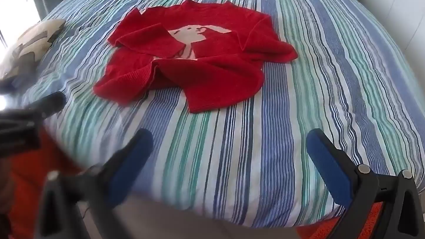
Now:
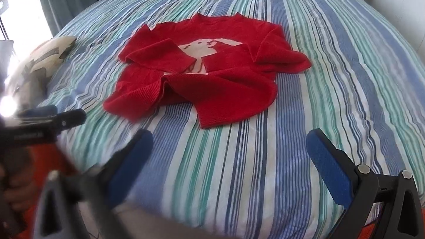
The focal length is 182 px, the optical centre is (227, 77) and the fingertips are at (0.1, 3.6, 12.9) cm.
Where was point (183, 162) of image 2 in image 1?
[172, 146]
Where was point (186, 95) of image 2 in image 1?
[175, 80]
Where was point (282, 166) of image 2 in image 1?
[267, 151]
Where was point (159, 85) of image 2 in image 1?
[150, 70]
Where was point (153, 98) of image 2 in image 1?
[144, 82]
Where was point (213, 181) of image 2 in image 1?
[201, 165]
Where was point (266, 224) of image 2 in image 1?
[252, 207]
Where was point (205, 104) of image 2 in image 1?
[194, 89]
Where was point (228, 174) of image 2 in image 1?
[216, 158]
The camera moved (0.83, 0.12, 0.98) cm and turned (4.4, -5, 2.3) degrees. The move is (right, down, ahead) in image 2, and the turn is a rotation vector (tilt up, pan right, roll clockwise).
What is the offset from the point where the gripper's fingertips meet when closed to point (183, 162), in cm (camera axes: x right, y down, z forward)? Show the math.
In image 1: (172, 146)
Lens distortion: too large to triangulate
Depth by eye: about 24.5 cm
Right of the camera: about -6.7 cm
Down from the camera: about 12.8 cm
From the fingertips = (right, down, depth) - fingertips = (-6.7, 12.8, 24.5) - (0.1, 3.6, 12.9) = (-6.8, 9.2, 11.6) cm
Would closing now pinch that exact spot? no
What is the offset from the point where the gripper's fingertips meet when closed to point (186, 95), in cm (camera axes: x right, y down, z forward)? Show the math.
In image 1: (175, 80)
Lens distortion: small
Corrected for the turn = (175, 80) rotated by (-4.4, 5, -2.3) degrees = (192, 96)
Disparity in x = 192 - 186 = 6 px, too small to triangulate
Depth by eye: about 30.4 cm
Right of the camera: about -7.2 cm
Down from the camera: about 3.1 cm
From the fingertips = (right, down, depth) - fingertips = (-7.2, 3.1, 30.4) - (0.1, 3.6, 12.9) = (-7.3, -0.5, 17.5) cm
Would closing now pinch that exact spot? no
